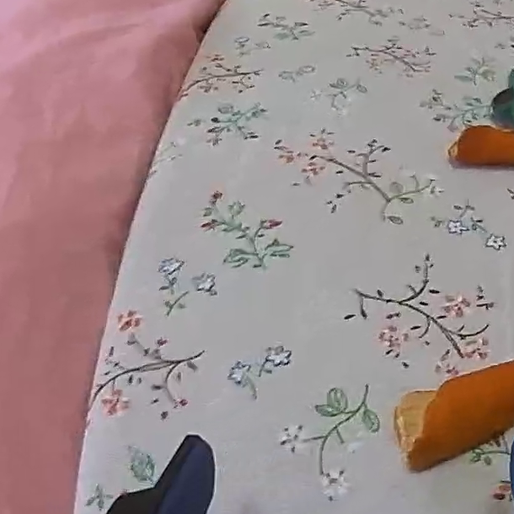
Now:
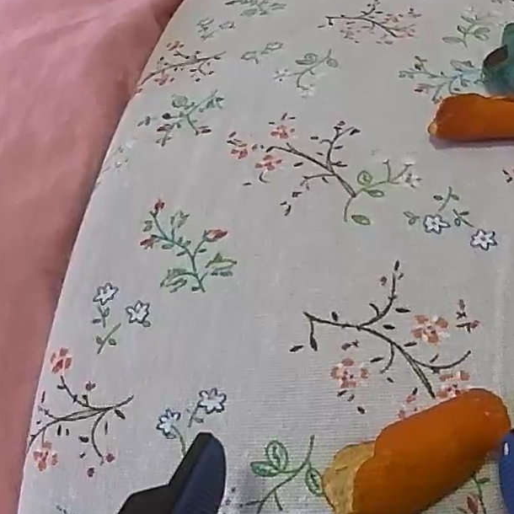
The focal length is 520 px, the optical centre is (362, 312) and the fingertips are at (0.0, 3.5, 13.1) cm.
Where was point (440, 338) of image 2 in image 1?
[465, 313]
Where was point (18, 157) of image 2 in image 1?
[77, 140]
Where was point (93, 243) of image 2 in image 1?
[153, 223]
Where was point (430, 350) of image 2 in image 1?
[457, 322]
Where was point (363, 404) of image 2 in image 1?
[407, 361]
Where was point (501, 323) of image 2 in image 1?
[511, 305]
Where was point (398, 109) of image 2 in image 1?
[420, 134]
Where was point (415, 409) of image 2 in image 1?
[453, 367]
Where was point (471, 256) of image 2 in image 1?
[486, 254]
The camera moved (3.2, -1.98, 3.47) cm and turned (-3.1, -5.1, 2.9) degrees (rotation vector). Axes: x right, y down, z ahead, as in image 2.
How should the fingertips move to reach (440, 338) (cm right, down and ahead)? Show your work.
Same point in image 1: (465, 313)
Lens distortion: small
Without the rotation = (465, 313) rotated by (3.1, 5.1, -2.9) degrees = (513, 278)
Disparity in x = 513 - 440 = 73 px
Pixels from centre = 513 - 362 = 151 px
Depth = (focal length · move right - pixels from centre · move ahead) / disparity = (520 · 3.2 - 151 · 3.47) / 73 = (1664 - 523.97) / 73 = 1140.03 / 73 = 15.6 cm
Right of the camera = (x - centre x) · depth / focal length = (440 - 362) · 15.6 / 520 = 2.3 cm
Down from the camera = (y - centre y) · depth / focal length = (338 - 312) · 15.6 / 520 = 0.8 cm
From the fingertips = (right, down, depth) - fingertips = (2.3, 0.8, 15.6) - (0.0, 3.5, 13.1) = (2.3, -2.7, 2.5) cm
Between the fingers? no
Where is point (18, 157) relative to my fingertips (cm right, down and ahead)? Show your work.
Same point in image 1: (77, 140)
Lens distortion: too large to triangulate
Depth by eye ≈ 19.3 cm
Right of the camera ≈ -15.8 cm
Down from the camera ≈ -7.2 cm
From the fingertips = (right, down, depth) - fingertips = (-15.8, -7.2, 19.3) - (0.0, 3.5, 13.1) = (-15.8, -10.7, 6.2) cm
Between the fingers? no
